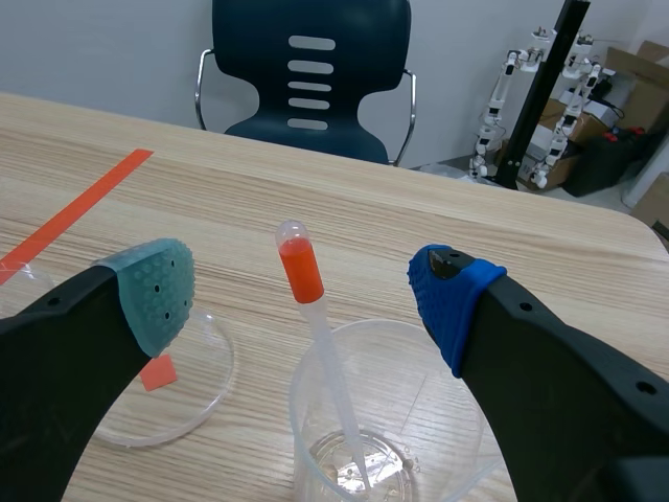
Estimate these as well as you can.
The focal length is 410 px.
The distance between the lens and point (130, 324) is 10.0 centimetres.
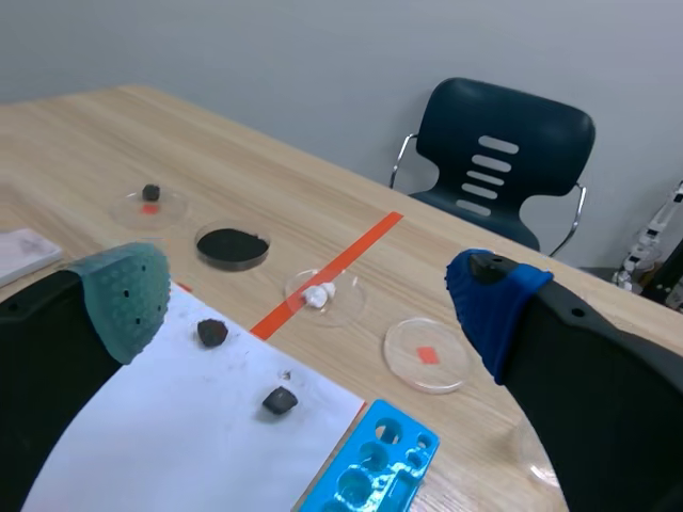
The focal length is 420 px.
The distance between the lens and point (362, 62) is 119.7 centimetres.
